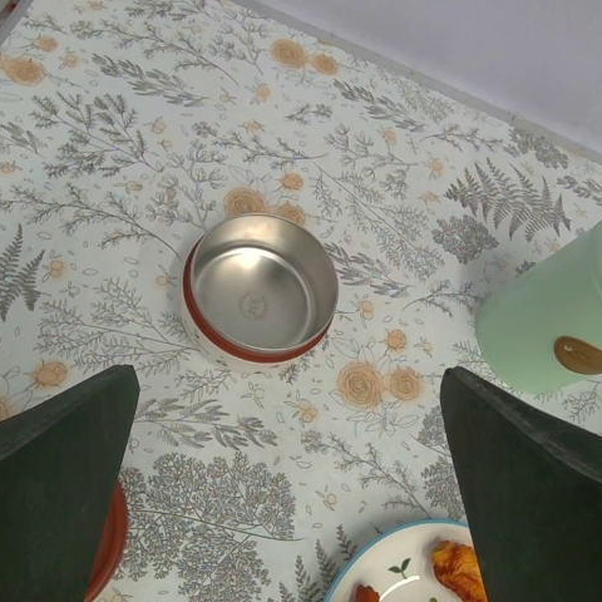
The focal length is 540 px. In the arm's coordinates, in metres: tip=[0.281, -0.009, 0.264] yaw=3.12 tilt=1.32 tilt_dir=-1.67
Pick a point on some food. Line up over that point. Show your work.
Food: pixel (455, 561)
Where the gripper would land: (187, 484)
Error right in the picture ≈ 0.186 m
Error up in the picture ≈ -0.048 m
Picture right, in the arm's axes = (cos(yaw), sin(yaw)) = (cos(3.12), sin(3.12)) = (-1.000, 0.022)
Picture up, in the arm's axes = (-sin(yaw), cos(yaw)) = (-0.022, -1.000)
Move = error right × picture right + error up × picture up = 0.186 × (-1.000, 0.022) + (-0.048) × (-0.022, -1.000) = (-0.185, 0.052) m
New position = tip + move = (0.281, -0.009) + (-0.185, 0.052) = (0.096, 0.043) m
Length of the move = √((-0.185)² + 0.052²) = 0.192 m
Lined up before moving (within 0.02 m)? 0.192 ≥ 0.02, so no
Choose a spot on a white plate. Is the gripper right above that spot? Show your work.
White plate: pixel (389, 567)
Where the gripper would land: (187, 484)
Error right in the picture ≈ 0.144 m
Error up in the picture ≈ -0.052 m
Picture right, in the arm's axes = (cos(yaw), sin(yaw)) = (cos(3.12), sin(3.12)) = (-1.000, 0.022)
Picture up, in the arm's axes = (-sin(yaw), cos(yaw)) = (-0.022, -1.000)
Move = error right × picture right + error up × picture up = 0.144 × (-1.000, 0.022) + (-0.052) × (-0.022, -1.000) = (-0.143, 0.055) m
New position = tip + move = (0.281, -0.009) + (-0.143, 0.055) = (0.138, 0.046) m
Length of the move = √((-0.143)² + 0.055²) = 0.153 m
Lined up (within 0.02 m)? 0.153 ≥ 0.02, so no
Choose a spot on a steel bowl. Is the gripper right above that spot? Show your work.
Steel bowl: pixel (260, 282)
Where the gripper would land: (187, 484)
Error right in the picture ≈ 0.044 m
Error up in the picture ≈ 0.160 m
Picture right, in the arm's axes = (cos(yaw), sin(yaw)) = (cos(3.12), sin(3.12)) = (-1.000, 0.022)
Picture up, in the arm's axes = (-sin(yaw), cos(yaw)) = (-0.022, -1.000)
Move = error right × picture right + error up × picture up = 0.044 × (-1.000, 0.022) + 0.160 × (-0.022, -1.000) = (-0.048, -0.159) m
New position = tip + move = (0.281, -0.009) + (-0.048, -0.159) = (0.233, -0.168) m
Length of the move = √((-0.048)² + (-0.159)²) = 0.166 m
Lined up (within 0.02 m)? 0.166 ≥ 0.02, so no
